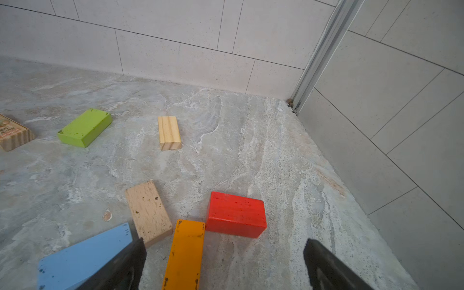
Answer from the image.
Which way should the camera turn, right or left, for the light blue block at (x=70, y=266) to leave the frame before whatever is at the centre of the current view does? right
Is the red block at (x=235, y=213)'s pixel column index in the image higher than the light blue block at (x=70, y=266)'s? yes
